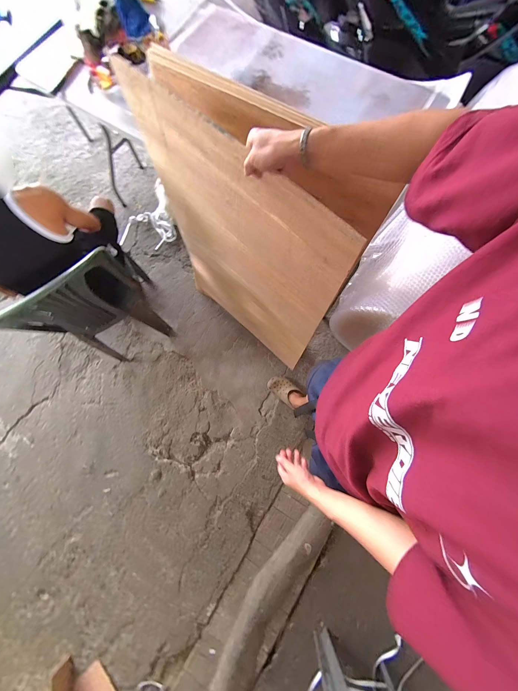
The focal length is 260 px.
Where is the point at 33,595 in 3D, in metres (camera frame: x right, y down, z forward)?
(-1.084, 1.202, 1.196)

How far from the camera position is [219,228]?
2.627 feet

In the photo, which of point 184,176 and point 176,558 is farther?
point 176,558

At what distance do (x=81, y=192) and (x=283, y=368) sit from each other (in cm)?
177.8

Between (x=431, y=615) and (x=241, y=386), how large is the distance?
1189mm

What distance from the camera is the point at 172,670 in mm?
1108

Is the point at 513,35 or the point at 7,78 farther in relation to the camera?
the point at 513,35

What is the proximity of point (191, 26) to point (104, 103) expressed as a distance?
524mm

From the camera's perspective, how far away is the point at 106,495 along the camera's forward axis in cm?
129.3

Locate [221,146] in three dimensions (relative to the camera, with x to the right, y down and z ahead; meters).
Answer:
(-0.073, -0.387, 0.522)

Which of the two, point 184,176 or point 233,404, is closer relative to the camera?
point 184,176

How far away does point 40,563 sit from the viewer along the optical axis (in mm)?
1230

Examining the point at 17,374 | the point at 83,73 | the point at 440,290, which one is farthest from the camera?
the point at 17,374

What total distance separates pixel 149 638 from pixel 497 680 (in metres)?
1.592

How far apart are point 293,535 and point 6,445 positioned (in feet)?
5.166

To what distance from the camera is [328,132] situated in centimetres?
38.7

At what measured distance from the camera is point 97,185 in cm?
178.5

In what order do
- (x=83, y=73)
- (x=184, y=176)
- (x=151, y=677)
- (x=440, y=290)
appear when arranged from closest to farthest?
1. (x=440, y=290)
2. (x=184, y=176)
3. (x=83, y=73)
4. (x=151, y=677)

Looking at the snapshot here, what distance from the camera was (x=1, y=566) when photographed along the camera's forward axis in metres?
1.217

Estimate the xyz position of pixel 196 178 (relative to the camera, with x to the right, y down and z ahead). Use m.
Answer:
(-0.164, -0.431, 0.687)

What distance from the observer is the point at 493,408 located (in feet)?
0.617

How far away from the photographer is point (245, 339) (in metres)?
1.437

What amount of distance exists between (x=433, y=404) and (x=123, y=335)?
62.72 inches
